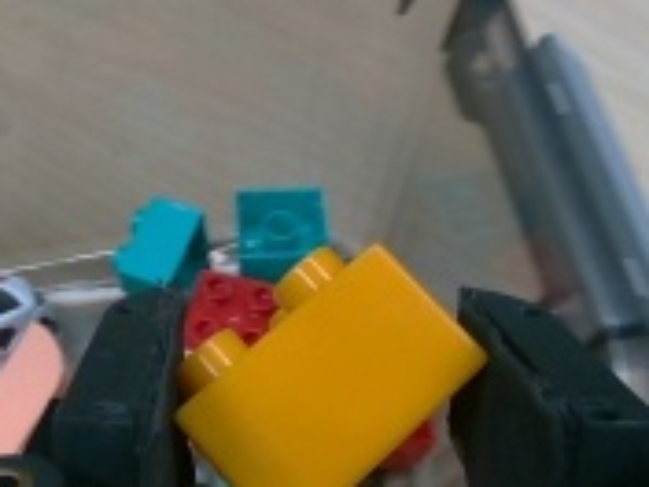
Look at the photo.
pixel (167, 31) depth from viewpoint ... 0.231 m.
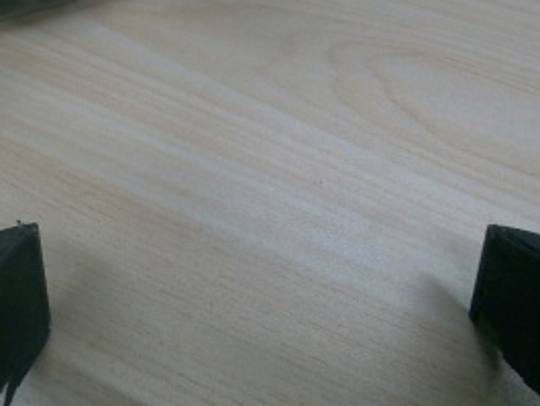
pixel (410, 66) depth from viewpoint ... 0.137 m.
